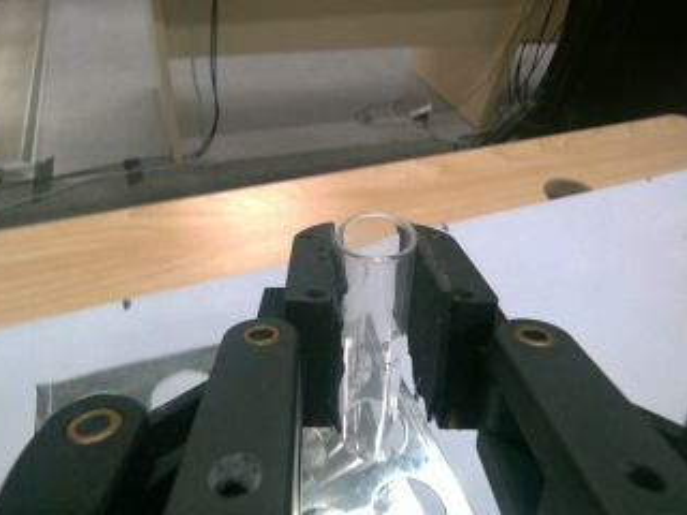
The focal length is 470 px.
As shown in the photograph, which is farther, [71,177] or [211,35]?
[71,177]

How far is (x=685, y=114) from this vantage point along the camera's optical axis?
3.722 ft

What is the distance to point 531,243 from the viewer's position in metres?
0.313

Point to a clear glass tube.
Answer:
(372, 322)

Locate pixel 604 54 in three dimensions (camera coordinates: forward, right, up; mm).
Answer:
(1221, 668, 522)

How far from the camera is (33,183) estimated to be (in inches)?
53.28

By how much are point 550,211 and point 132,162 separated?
1.438 meters

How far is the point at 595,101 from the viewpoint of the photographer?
1287mm

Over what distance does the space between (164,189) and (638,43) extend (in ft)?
4.363

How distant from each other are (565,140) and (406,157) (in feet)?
3.997

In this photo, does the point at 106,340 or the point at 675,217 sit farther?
the point at 675,217

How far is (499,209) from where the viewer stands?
1.214 feet

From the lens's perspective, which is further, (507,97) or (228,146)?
(507,97)

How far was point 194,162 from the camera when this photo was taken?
151.6 centimetres

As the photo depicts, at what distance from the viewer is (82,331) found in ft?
0.732

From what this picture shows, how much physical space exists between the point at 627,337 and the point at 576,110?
1.261 metres

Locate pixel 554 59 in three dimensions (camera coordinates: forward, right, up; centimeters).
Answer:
(132.1, 58.8, 55.4)

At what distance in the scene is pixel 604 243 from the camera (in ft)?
1.054
